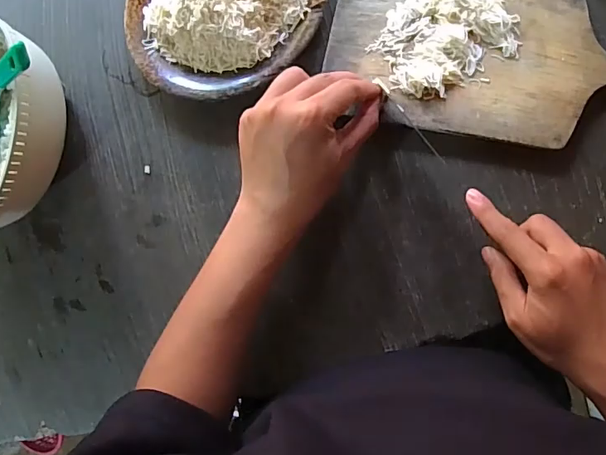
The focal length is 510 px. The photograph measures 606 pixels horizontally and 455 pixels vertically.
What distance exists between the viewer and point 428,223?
40.8cm

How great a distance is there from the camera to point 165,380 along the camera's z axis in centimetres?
35.6

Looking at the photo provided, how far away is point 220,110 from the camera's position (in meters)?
0.43

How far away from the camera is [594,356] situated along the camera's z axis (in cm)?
29.6

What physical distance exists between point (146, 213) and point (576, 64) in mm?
400

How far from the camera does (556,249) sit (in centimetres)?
31.6

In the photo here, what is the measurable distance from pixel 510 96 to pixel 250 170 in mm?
214

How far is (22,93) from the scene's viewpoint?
35.6 cm

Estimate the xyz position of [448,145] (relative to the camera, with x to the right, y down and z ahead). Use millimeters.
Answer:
(119, -68, 403)

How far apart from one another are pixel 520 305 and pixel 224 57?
0.31m

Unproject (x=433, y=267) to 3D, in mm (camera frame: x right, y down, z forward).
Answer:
(107, 33, 409)

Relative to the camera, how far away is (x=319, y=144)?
1.093 ft

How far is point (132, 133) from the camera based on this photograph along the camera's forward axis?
45.4 centimetres

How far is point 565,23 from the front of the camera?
364mm

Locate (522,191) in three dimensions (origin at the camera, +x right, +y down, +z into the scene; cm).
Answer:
(18.0, -2.9, 39.2)

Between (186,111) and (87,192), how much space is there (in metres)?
0.13
